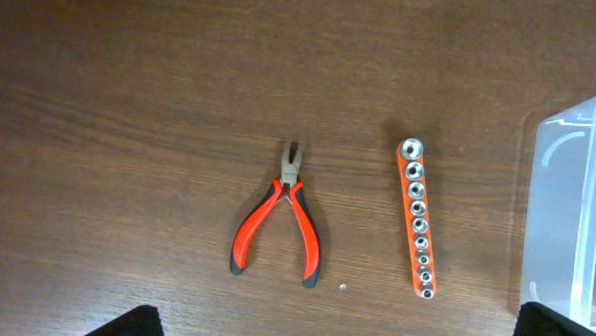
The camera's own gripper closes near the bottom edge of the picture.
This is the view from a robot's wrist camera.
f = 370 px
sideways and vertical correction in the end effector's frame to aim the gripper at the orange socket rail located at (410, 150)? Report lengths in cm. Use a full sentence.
The in-plane displacement from the gripper axis to the orange socket rail located at (410, 150) amounts to 5 cm right and 2 cm down.
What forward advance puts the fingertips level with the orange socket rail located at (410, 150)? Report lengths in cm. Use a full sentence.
The approach depth from the fingertips to the orange socket rail is about 19 cm.
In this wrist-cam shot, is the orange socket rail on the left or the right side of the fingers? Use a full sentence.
Relative to my fingers, the orange socket rail is on my right.
